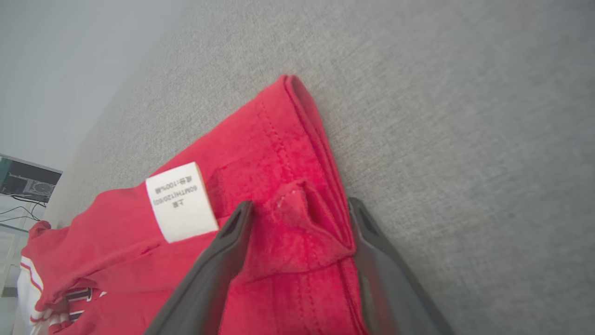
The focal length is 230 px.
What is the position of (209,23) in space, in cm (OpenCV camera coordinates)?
(-7.5, -12.3, 19.3)

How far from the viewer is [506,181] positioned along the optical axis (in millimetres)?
58

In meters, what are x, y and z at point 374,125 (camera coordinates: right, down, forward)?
(0.028, -0.015, 0.082)

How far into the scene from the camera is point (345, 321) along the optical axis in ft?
0.237

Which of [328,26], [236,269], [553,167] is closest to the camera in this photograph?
[553,167]

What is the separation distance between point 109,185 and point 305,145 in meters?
0.224

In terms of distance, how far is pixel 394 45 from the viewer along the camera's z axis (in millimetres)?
85

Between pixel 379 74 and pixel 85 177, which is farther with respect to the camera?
pixel 85 177

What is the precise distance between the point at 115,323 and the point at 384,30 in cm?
21.3

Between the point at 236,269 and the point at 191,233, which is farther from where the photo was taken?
the point at 191,233

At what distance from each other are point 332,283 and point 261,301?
1.27 inches

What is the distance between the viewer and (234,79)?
13.8 cm

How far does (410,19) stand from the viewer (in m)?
0.084

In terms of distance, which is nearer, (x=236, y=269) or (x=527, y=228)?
(x=527, y=228)

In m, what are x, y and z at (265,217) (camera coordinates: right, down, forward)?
(-0.013, 0.021, 0.095)

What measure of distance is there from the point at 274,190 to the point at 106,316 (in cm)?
15.0

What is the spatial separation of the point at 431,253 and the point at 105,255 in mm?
166

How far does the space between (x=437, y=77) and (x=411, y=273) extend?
61 mm

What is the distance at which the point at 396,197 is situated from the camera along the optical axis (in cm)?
7.3

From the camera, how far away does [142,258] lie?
4.73 inches

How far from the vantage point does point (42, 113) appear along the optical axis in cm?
67.3

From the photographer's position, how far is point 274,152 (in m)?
0.095

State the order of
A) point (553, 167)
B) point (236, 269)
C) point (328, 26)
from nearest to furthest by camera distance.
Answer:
point (553, 167), point (236, 269), point (328, 26)
